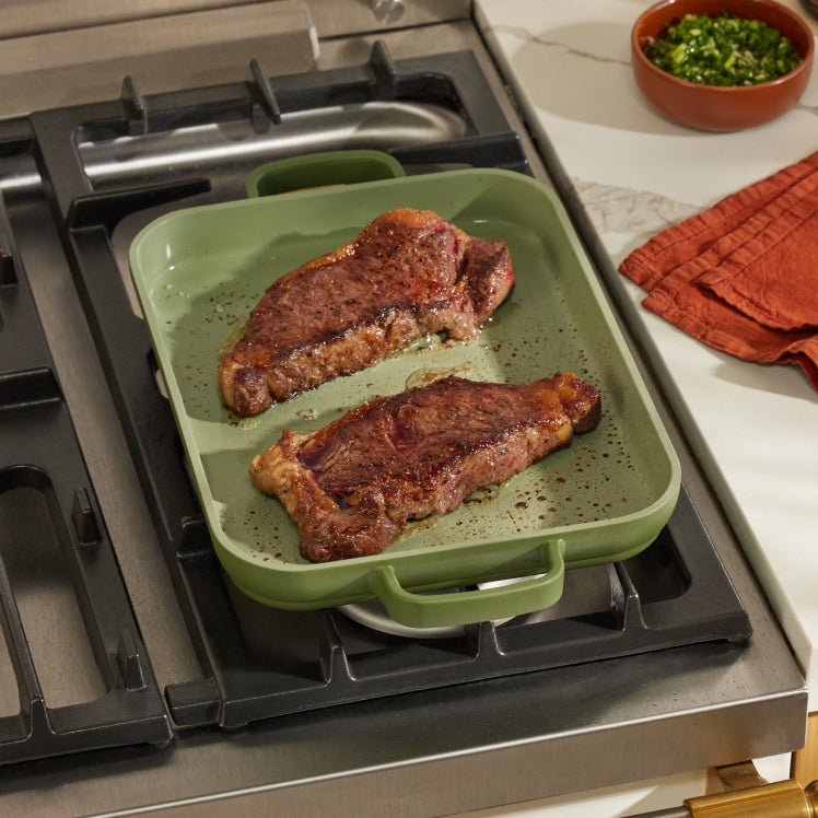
The green griddle pan at 511,349 is roughly 12 inches across.
The estimated length of the seared steak at 415,456 is 8 inches.
The distance from the camera to the seared steak at 415,456 is 44 inches.
Judging from the image, the griddle pan handle at 475,599 is about 4 inches long.
